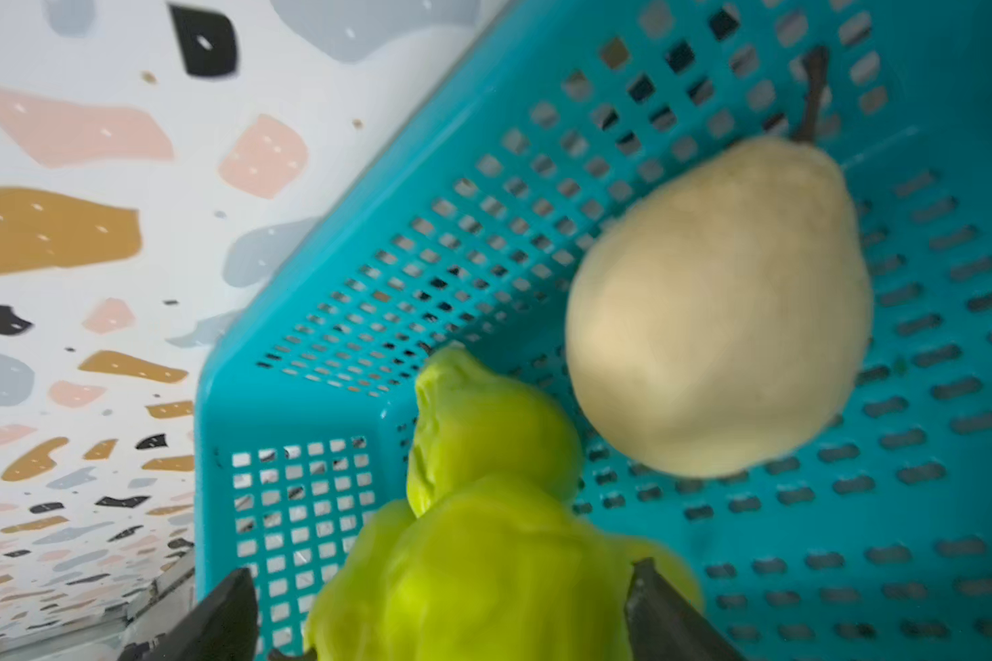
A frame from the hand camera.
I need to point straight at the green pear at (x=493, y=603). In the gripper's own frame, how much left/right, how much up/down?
right 13 millimeters and down 27 millimeters
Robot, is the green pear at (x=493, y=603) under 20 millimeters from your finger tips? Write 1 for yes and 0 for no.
0
